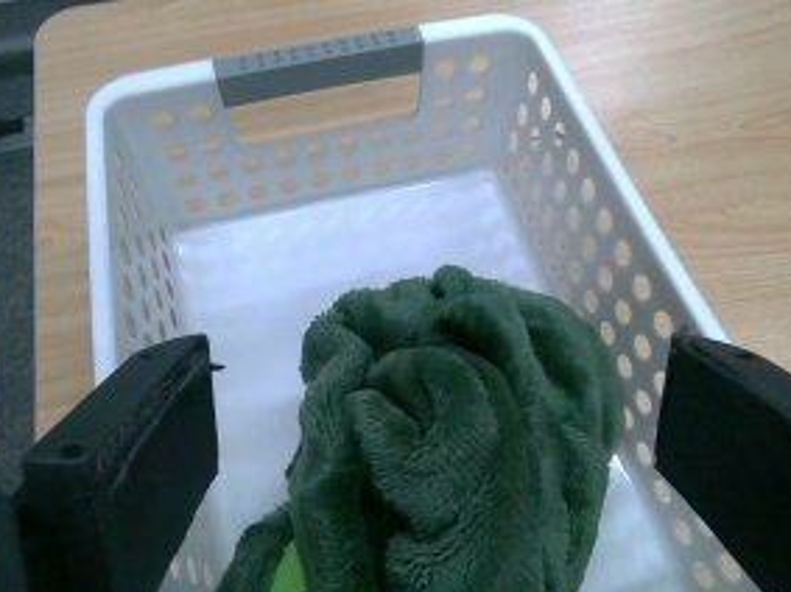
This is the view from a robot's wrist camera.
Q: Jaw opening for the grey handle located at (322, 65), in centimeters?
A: about 1.7 centimeters
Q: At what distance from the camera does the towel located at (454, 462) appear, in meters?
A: about 0.128 meters
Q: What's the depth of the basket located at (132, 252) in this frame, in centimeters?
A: about 20.7 centimeters
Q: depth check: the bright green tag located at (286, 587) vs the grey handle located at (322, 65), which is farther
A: the grey handle
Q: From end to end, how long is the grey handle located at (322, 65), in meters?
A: about 0.078 meters
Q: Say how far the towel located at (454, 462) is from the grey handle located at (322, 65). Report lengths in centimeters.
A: about 16.6 centimeters
